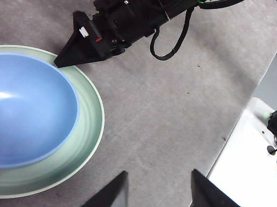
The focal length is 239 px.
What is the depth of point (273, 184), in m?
0.42
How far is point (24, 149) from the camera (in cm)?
29.0
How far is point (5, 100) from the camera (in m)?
0.30
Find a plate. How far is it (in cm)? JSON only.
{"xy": [93, 115], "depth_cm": 33.3}
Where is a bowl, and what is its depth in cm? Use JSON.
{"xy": [24, 109], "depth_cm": 31.1}
